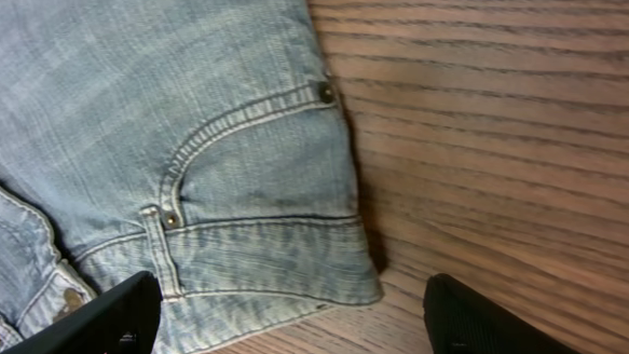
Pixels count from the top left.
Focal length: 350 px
sideways alignment to the sky-blue garment at pixel (x=149, y=145): Left by 76 mm
the sky-blue garment at pixel (x=149, y=145) vert. offset from the gripper's centerline, wrist cam: Up by 3 mm
